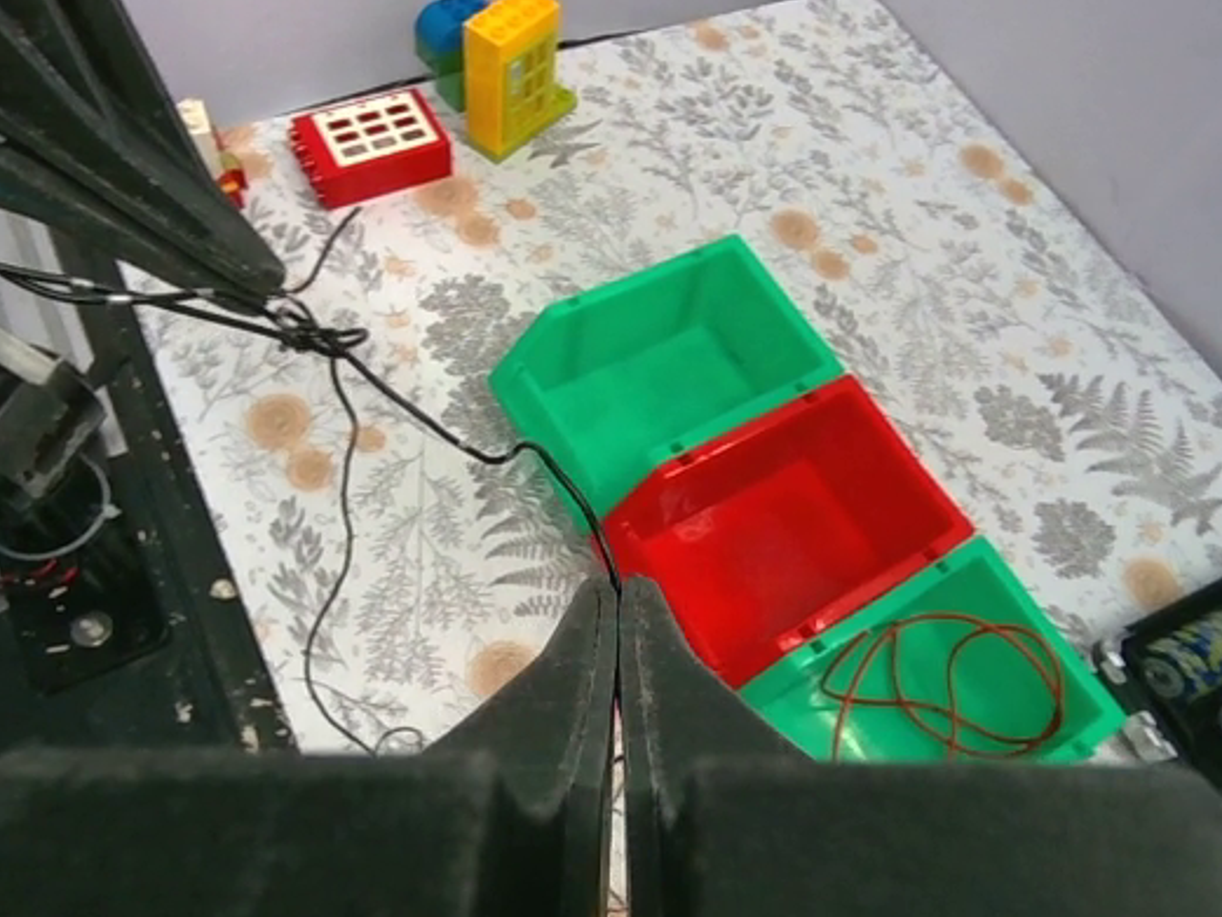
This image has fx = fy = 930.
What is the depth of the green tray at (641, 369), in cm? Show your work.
True span: about 18.0 cm
Edges: (529, 438), (779, 290)
Span in pixels = sqrt((779 - 529)^2 + (438 - 290)^2) = 291 px
Distance from the camera = focal length * true span / span in pixels = 930 * 18.0 / 291 = 57.5 cm
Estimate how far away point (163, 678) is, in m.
0.493
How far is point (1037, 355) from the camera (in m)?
0.686
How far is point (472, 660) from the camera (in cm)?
51.8
